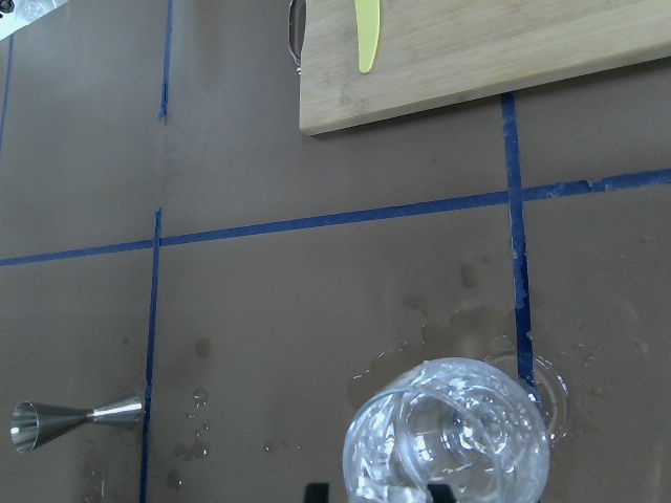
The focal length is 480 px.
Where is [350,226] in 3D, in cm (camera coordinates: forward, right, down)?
(43.5, 1.2, -2.1)

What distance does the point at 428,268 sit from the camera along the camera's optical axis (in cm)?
39.3

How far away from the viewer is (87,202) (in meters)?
0.646

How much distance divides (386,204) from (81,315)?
440 millimetres

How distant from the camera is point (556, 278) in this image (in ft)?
1.127

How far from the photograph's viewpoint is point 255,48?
20.70 inches

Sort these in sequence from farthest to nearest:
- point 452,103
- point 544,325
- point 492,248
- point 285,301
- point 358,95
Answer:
point 285,301 > point 358,95 > point 452,103 > point 492,248 > point 544,325

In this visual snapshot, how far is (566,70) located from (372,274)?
0.212m

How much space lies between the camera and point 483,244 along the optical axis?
373 millimetres

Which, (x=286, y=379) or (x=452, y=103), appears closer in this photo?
(x=452, y=103)

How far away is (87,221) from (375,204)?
16.65 inches

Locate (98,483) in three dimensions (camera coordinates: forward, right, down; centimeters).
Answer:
(56.1, -27.7, 27.2)

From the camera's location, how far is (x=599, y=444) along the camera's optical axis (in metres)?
0.317

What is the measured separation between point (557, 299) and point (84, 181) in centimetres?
60.3

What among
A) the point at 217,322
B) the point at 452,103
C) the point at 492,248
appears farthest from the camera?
the point at 217,322

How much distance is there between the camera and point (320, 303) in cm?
44.0

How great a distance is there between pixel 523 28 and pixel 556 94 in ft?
0.183

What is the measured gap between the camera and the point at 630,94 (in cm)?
33.5

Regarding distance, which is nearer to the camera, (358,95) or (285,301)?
(358,95)

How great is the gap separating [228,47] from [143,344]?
35.1 cm

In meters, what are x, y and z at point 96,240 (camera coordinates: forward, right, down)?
(0.626, -0.310, -0.012)

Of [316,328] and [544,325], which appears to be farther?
[316,328]

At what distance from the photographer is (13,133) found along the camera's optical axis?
30.68 inches
